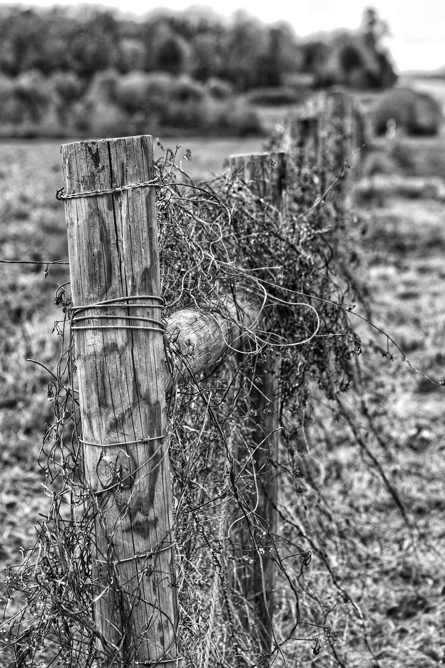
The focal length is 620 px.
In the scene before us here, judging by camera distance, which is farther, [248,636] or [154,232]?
[248,636]

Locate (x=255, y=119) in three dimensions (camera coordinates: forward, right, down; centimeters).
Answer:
(3111, 167, -1076)

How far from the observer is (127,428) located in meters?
1.57

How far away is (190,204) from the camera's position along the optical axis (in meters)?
2.26

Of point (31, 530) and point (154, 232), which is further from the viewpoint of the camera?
point (31, 530)

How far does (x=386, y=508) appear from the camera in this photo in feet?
13.9

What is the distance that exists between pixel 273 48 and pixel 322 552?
62416mm

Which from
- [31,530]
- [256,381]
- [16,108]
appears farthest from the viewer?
[16,108]

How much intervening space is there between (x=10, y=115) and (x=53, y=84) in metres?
6.11

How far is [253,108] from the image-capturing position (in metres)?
34.4

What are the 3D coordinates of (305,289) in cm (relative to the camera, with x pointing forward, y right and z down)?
(267, 36, -19)

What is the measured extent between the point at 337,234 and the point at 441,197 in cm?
1589

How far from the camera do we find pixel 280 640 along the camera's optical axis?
287cm

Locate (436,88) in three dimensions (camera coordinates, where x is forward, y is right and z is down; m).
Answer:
(64.56, 22.26, -25.48)

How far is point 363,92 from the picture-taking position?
51062 mm

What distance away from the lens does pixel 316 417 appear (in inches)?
173

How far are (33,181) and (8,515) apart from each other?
12322mm

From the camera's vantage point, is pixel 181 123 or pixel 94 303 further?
pixel 181 123

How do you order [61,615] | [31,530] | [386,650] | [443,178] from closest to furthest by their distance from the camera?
[61,615] → [386,650] → [31,530] → [443,178]

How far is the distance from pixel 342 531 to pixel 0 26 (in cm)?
5183

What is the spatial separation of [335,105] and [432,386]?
2801 mm

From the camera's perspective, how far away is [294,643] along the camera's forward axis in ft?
9.54

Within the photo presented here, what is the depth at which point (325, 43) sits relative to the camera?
62.4 meters
